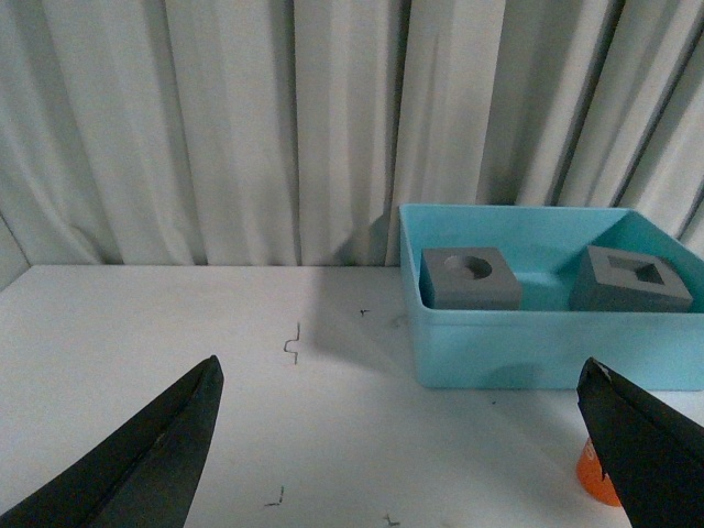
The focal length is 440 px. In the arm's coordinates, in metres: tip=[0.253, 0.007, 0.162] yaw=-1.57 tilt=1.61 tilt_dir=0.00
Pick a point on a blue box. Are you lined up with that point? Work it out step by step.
Blue box: pixel (482, 338)
Spot straight below the gripper: below the image
Error right in the image ≈ 0.117 m
Error up in the image ≈ 0.243 m
Image right, in the arm's axes = (cos(yaw), sin(yaw)) = (cos(-1.57), sin(-1.57)) = (0.001, -1.000)
Image up, in the arm's axes = (-sin(yaw), cos(yaw)) = (1.000, 0.001)
Move = error right * image right + error up * image up = 0.117 * (0.001, -1.000) + 0.243 * (1.000, 0.001) = (0.243, -0.117) m
New position = tip + move = (0.253, 0.007) + (0.243, -0.117) = (0.496, -0.110) m
Length of the move = sqrt(0.243^2 + (-0.117)^2) = 0.270 m
Lined up (within 0.02 m)? 0.270 >= 0.02, so no
